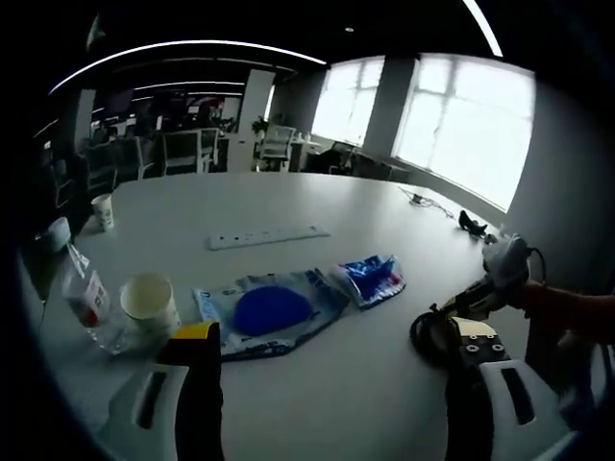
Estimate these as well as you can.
How long would a straight line from the smaller blue-and-pink packet at <372, 279> to the long white power strip at <269, 235> be?
Answer:
Straight line: 0.24m.
What's the depth to the smaller blue-and-pink packet at <372, 279>?
Answer:
The camera is 0.36m from the smaller blue-and-pink packet at <372, 279>.
How much further from the camera does the spot at <353, 64> appear to be than the spot at <202, 149>?
Answer:
Around 0.88m deeper.
